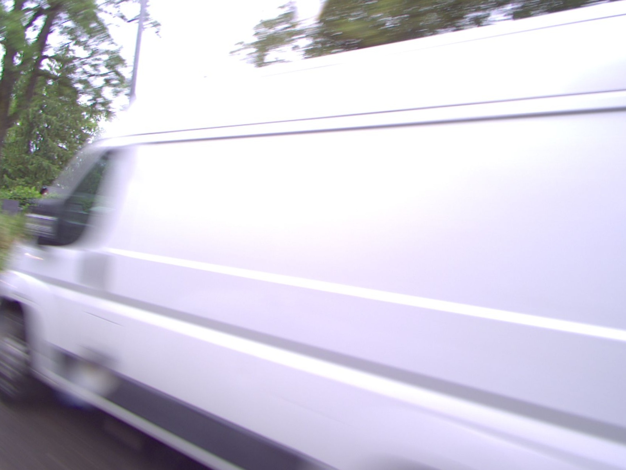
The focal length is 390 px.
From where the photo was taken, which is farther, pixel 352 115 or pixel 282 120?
pixel 282 120

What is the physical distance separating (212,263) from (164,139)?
2.86 ft

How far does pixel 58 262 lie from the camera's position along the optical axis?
9.10ft

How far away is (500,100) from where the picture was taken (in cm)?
127

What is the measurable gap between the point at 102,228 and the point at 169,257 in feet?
2.16

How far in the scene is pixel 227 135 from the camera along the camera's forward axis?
211 cm

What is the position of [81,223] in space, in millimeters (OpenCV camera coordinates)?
(-1600, -78, 2704)

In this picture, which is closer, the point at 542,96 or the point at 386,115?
the point at 542,96

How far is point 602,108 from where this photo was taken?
1.13m

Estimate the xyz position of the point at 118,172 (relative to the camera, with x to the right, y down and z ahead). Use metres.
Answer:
(-1.25, -0.38, 2.53)

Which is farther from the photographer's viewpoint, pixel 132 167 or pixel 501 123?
pixel 132 167

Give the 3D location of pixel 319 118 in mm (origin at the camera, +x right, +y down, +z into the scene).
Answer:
(31, -515, 1797)

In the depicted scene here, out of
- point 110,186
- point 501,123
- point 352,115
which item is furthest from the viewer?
point 110,186

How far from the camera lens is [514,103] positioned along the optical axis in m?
1.23

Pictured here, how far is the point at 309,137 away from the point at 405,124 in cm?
46

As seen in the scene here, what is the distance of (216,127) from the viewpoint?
217cm

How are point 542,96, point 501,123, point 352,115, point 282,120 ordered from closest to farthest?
point 542,96 → point 501,123 → point 352,115 → point 282,120

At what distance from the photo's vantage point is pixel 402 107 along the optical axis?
4.99 ft

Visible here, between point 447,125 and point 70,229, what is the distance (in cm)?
266

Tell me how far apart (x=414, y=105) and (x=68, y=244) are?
2574 millimetres

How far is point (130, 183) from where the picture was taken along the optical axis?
2.47 metres

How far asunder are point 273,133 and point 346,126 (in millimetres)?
454

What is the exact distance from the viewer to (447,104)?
1.38 metres
